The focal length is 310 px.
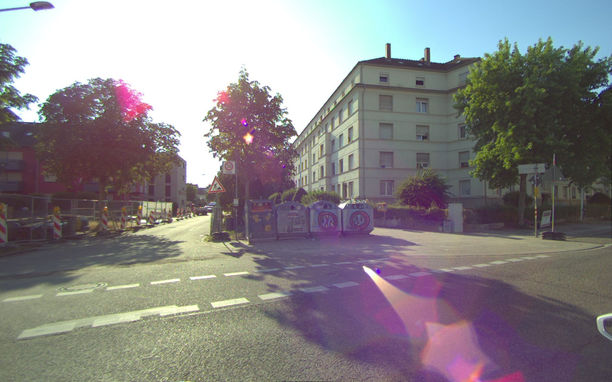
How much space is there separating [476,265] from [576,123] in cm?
1495

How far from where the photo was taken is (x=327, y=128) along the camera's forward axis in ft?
147

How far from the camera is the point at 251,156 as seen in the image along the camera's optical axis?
16.9 meters

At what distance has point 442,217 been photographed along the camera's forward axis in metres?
16.4

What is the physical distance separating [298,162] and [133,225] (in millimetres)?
45886

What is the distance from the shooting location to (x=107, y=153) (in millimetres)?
19240

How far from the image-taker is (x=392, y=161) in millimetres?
34246

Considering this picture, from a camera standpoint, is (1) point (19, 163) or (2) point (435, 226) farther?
(1) point (19, 163)

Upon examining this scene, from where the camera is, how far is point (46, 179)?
43.0 meters

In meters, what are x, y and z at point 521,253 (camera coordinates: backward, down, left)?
(-8.89, 1.65, -6.05)

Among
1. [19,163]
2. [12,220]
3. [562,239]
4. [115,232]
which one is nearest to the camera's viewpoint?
[562,239]

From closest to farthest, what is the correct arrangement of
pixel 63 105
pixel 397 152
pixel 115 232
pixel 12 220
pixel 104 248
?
pixel 104 248 < pixel 12 220 < pixel 115 232 < pixel 63 105 < pixel 397 152

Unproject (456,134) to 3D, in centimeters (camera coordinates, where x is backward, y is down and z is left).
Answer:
(-3470, -629, -1637)

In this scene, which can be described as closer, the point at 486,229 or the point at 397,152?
the point at 486,229

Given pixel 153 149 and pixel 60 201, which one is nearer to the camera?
pixel 153 149

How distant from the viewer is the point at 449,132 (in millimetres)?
35407

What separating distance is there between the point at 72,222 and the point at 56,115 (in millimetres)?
7918

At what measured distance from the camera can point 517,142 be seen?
17.4 metres

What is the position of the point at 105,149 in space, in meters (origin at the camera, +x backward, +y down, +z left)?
(-19.43, -2.64, 12.58)

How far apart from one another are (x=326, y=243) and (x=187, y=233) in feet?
30.6

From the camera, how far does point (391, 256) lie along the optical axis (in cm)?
865

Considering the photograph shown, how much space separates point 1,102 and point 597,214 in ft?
146

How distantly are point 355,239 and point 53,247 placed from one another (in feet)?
37.2
